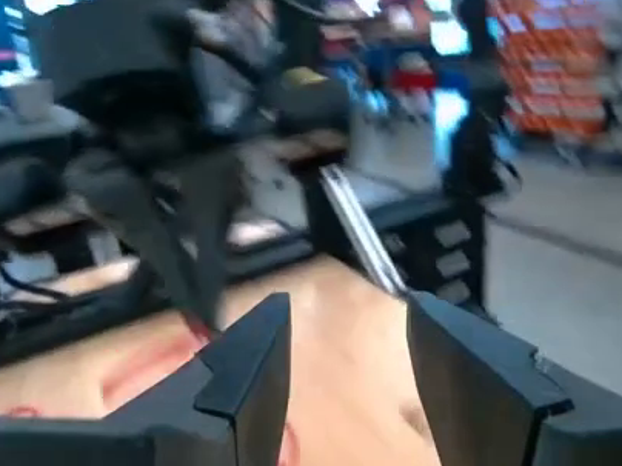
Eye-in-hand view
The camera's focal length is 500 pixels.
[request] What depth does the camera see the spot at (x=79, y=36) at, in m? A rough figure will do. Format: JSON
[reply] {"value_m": 0.19}
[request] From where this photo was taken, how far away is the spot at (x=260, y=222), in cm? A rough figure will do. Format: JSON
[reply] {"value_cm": 68}
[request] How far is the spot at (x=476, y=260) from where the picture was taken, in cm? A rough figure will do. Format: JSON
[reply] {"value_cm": 67}
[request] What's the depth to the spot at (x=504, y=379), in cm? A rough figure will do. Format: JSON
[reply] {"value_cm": 7}
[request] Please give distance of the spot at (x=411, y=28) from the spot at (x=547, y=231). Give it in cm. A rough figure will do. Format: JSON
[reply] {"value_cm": 225}
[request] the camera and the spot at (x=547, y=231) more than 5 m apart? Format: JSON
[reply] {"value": false}
